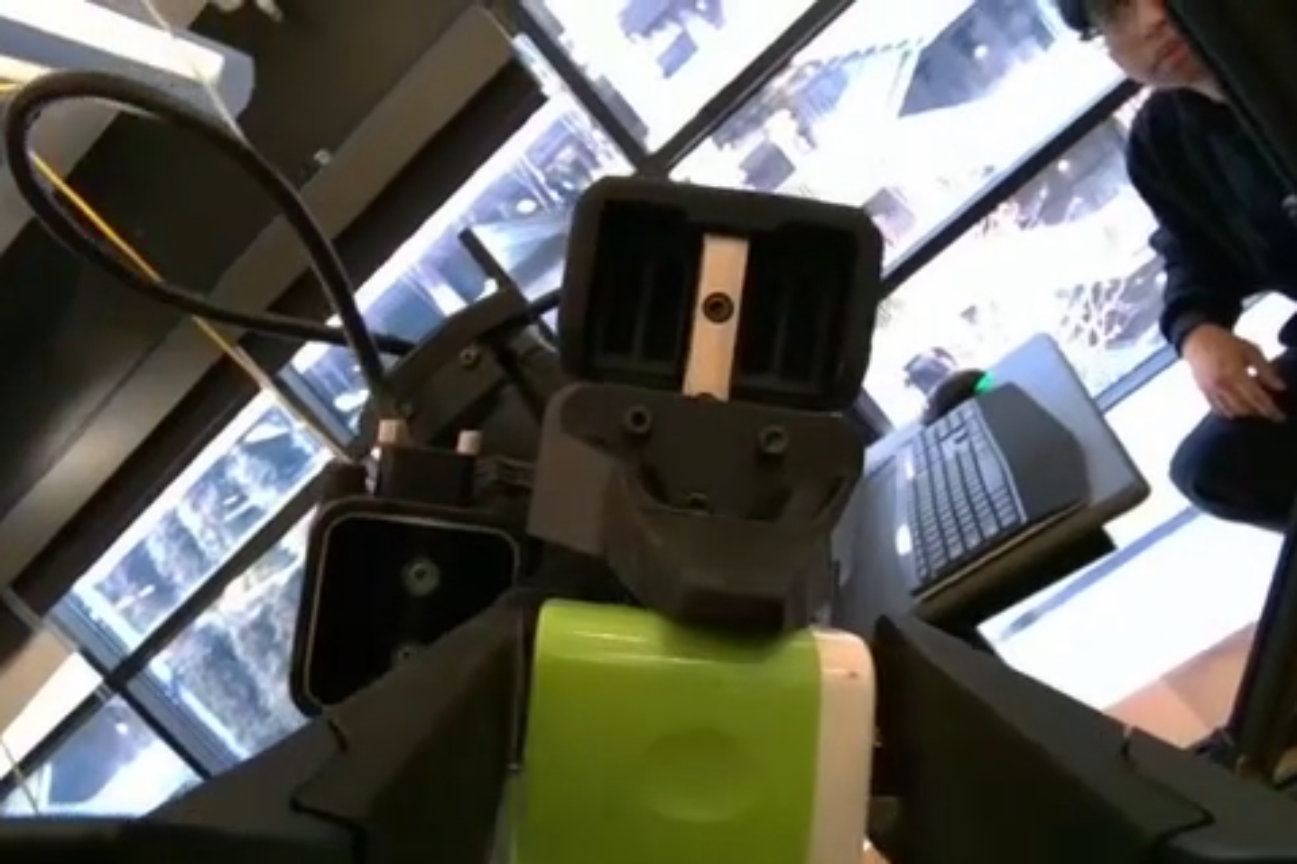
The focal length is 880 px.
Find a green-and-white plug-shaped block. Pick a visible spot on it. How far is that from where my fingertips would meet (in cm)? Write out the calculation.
Where the fingertips would meet: pixel (693, 649), depth ≈ 11.0 cm
Green-and-white plug-shaped block: pixel (691, 794), depth ≈ 9.3 cm
Ahead = object depth - fingertip depth = 9.3 - 11.0 = -1.7 cm
Right of the fingertips ≈ -0.2 cm
Down from the fingertips ≈ 1.3 cm
Straight-line distance = √(ahead² + right² + down²) = √((-1.7)² + (-0.2)² + 1.3²) = 2.1 cm
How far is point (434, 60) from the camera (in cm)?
311.5
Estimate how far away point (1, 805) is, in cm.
402.8
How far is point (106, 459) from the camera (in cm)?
353.4
